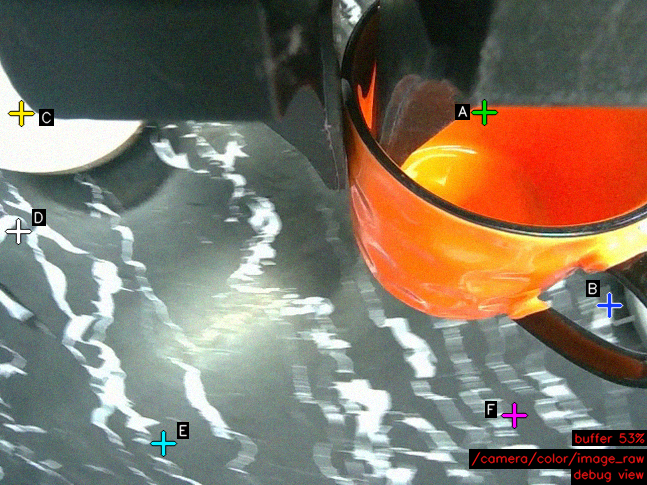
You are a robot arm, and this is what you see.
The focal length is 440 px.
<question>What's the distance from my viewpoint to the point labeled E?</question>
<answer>Approximately 11.2 in</answer>
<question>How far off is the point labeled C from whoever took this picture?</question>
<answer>Approximately 9.0 in</answer>
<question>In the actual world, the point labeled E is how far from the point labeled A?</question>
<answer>Approximately 10.7 in</answer>
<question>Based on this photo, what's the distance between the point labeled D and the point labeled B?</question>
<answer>Approximately 18.0 in</answer>
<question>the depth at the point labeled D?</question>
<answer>Approximately 10.9 in</answer>
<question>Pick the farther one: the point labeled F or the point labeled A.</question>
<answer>The point labeled F</answer>
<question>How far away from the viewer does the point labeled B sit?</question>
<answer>Approximately 14.8 in</answer>
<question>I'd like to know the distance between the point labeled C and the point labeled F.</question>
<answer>Approximately 15.2 in</answer>
